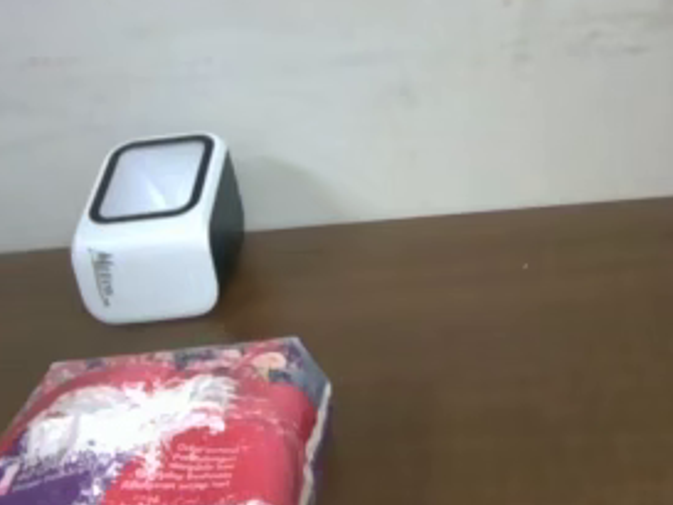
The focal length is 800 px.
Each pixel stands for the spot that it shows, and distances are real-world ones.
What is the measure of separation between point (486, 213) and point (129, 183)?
258mm

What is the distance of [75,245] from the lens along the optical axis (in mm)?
546

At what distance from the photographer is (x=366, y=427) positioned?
1.337ft

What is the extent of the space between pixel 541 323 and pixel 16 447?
275 mm

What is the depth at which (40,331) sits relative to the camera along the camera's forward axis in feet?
1.907

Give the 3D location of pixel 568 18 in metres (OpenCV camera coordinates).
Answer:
(0.162, -0.165, 0.550)

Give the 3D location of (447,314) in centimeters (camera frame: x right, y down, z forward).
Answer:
(7.0, 3.8, 49.5)

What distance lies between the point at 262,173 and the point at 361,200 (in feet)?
0.257

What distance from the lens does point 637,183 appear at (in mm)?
592

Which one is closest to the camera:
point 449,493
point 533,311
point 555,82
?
point 449,493

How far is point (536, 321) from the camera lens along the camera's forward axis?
1.527 ft

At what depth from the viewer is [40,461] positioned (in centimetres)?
33.2

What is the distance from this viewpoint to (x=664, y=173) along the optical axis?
58.4 cm

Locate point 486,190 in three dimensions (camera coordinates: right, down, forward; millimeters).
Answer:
(118, -48, 619)

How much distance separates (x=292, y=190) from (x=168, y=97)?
11.1 cm

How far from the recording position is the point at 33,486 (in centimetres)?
32.3

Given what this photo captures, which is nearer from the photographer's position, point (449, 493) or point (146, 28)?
point (449, 493)

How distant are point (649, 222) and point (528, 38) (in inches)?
6.23

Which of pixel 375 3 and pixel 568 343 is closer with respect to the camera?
pixel 568 343

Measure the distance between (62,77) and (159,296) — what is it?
0.204m

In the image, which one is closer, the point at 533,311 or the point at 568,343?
the point at 568,343

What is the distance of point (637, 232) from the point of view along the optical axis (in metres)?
0.545

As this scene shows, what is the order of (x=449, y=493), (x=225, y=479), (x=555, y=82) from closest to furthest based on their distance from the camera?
(x=225, y=479), (x=449, y=493), (x=555, y=82)
